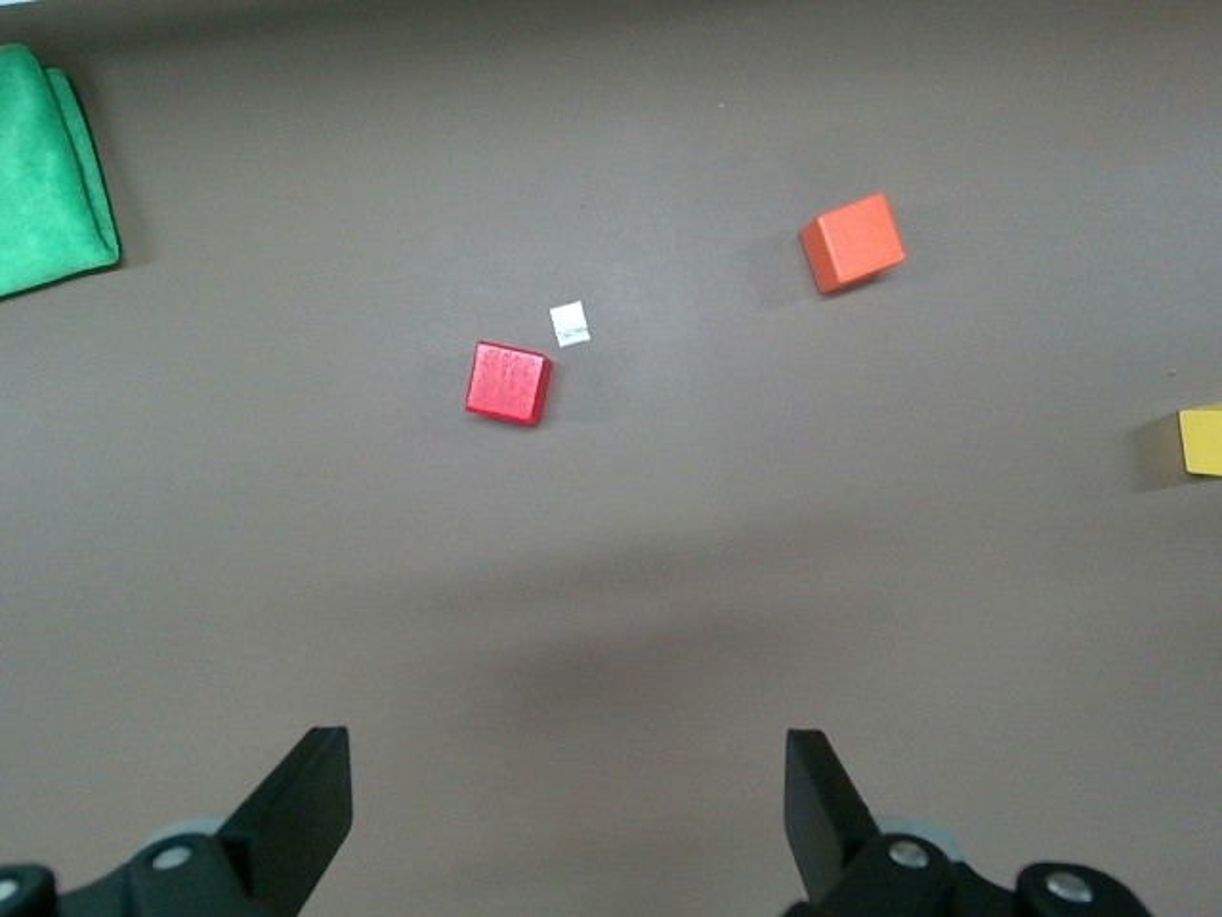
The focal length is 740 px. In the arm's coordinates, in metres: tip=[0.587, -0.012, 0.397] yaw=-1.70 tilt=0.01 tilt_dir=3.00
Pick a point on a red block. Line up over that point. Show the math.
Red block: at (506, 390)
Going straight down, the gripper lands at: (604, 497)
Gap right in the picture ≈ -0.065 m
Gap up in the picture ≈ 0.082 m
Picture right, in the arm's axes = (cos(yaw), sin(yaw)) = (cos(-1.70), sin(-1.70)) = (-0.129, -0.992)
Picture up, in the arm's axes = (-sin(yaw), cos(yaw)) = (0.992, -0.129)
Move = gap right × picture right + gap up × picture up = -0.065 × (-0.129, -0.992) + 0.082 × (0.992, -0.129) = (0.090, 0.054) m
Goal = tip + move = (0.587, -0.012) + (0.090, 0.054) = (0.677, 0.042) m
Length of the move = √(0.090² + 0.054²) = 0.105 m
Lined up already (within 0.02 m)? 0.105 ≥ 0.02, so no
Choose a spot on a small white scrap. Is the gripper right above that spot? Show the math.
Small white scrap: at (569, 325)
Going straight down, the gripper lands at: (604, 497)
Gap right in the picture ≈ -0.023 m
Gap up in the picture ≈ 0.130 m
Picture right, in the arm's axes = (cos(yaw), sin(yaw)) = (cos(-1.70), sin(-1.70)) = (-0.129, -0.992)
Picture up, in the arm's axes = (-sin(yaw), cos(yaw)) = (0.992, -0.129)
Move = gap right × picture right + gap up × picture up = -0.023 × (-0.129, -0.992) + 0.130 × (0.992, -0.129) = (0.132, 0.006) m
Goal = tip + move = (0.587, -0.012) + (0.132, 0.006) = (0.719, -0.006) m
Length of the move = √(0.132² + 0.006²) = 0.132 m
Lined up (within 0.02 m)? 0.132 ≥ 0.02, so no
